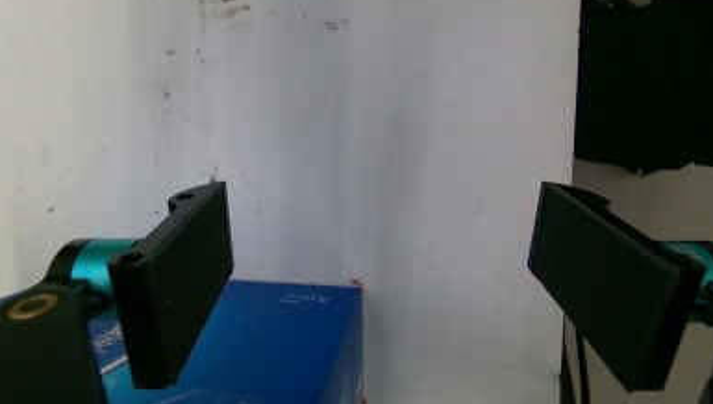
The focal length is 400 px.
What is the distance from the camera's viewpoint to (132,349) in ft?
0.23

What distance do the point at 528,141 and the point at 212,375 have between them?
236 mm

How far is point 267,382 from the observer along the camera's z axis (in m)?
0.19

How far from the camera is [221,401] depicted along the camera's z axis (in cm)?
17.3

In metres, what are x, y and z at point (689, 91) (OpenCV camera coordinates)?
(0.281, -0.093, 0.343)

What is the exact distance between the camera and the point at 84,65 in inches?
12.23

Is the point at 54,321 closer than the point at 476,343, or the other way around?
the point at 54,321

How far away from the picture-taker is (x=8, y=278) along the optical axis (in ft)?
1.15

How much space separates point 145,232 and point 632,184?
0.93 meters

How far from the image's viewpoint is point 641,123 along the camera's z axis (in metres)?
0.37

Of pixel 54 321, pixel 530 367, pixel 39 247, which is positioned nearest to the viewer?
pixel 54 321

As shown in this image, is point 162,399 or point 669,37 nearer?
point 162,399

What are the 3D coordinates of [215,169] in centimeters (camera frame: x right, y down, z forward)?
(-10.8, -2.5, 30.6)

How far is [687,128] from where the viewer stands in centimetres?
35.9

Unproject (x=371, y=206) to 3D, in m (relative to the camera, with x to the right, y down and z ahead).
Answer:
(0.011, 0.003, 0.293)

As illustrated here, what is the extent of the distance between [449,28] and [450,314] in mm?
199

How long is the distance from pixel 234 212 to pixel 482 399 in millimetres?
234

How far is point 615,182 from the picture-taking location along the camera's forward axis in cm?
86.7

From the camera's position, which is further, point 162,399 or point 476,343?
point 476,343

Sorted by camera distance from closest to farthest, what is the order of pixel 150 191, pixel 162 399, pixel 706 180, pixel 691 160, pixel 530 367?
pixel 162 399, pixel 530 367, pixel 150 191, pixel 691 160, pixel 706 180

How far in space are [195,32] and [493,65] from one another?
8.49 inches

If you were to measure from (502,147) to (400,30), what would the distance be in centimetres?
10.5

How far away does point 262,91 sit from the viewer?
293 millimetres
